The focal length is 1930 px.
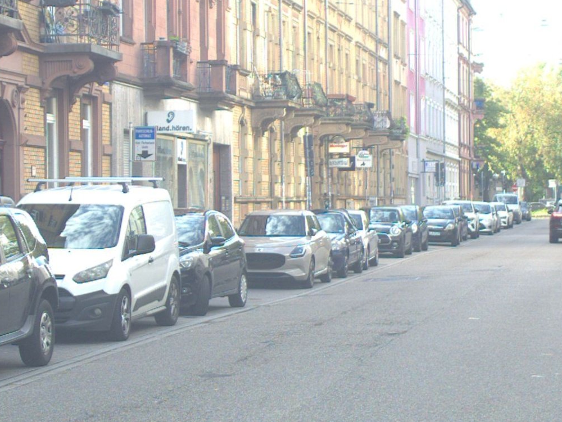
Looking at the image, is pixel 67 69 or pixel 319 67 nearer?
pixel 67 69

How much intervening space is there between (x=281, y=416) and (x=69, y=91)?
22566 mm

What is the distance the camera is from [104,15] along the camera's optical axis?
37759 mm

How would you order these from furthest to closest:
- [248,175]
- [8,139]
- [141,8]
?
[248,175], [141,8], [8,139]

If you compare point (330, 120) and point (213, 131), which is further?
point (330, 120)

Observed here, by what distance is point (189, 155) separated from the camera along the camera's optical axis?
4619 cm

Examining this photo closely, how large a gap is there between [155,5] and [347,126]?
27550mm

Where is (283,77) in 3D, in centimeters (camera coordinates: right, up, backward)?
(8, 402, -5893)

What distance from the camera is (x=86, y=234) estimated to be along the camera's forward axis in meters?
24.2

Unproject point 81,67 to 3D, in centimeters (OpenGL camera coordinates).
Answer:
(-369, 264, -3555)

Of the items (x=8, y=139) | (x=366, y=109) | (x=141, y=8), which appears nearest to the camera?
(x=8, y=139)

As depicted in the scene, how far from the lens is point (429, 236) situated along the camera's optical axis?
196ft

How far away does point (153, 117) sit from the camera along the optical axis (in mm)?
42381

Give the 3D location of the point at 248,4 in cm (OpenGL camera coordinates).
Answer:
(-91, 566, -5331)

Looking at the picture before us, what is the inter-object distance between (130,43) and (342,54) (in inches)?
1380

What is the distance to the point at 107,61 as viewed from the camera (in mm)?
35443

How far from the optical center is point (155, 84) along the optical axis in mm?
42952

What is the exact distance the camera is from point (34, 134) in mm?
34160

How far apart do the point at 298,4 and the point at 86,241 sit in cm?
3849

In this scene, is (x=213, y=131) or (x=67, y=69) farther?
(x=213, y=131)

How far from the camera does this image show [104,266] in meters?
21.9

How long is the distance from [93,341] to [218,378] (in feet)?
16.3

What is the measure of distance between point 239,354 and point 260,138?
119 feet
